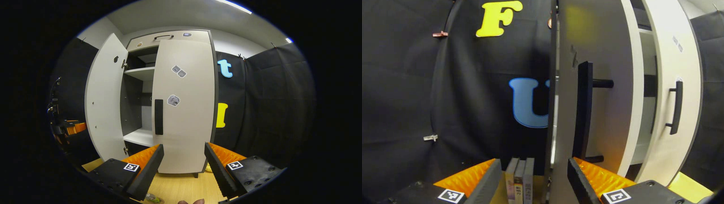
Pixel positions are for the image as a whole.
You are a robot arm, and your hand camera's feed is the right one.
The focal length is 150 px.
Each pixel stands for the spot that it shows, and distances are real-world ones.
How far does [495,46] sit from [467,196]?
0.940 meters

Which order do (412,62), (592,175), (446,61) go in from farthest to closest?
(446,61)
(412,62)
(592,175)

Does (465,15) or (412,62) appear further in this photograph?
(465,15)

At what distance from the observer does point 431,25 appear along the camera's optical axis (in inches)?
24.40

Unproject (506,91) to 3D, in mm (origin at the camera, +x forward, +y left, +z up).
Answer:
(864, 219, 66)

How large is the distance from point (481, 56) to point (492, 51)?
84 millimetres

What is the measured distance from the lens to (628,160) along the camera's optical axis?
142mm

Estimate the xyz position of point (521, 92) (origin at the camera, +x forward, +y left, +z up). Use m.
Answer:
(0.860, 0.128, 0.059)

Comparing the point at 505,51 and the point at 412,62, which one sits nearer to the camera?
the point at 412,62

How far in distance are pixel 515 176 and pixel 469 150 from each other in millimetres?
536

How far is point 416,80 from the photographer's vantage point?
61.0cm

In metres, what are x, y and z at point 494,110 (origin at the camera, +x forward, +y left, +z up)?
(0.871, 0.293, -0.060)

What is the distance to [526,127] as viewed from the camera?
87.0 cm

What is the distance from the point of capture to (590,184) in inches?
3.75

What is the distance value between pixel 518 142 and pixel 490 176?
2.636 ft

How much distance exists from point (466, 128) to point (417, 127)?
0.321 meters

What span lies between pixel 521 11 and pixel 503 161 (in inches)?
45.55

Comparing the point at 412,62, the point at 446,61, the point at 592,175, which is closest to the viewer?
the point at 592,175

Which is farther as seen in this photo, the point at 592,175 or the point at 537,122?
the point at 537,122

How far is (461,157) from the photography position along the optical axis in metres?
0.850

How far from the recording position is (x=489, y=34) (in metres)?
0.842

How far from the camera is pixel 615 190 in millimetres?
75

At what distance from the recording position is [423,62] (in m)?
0.639
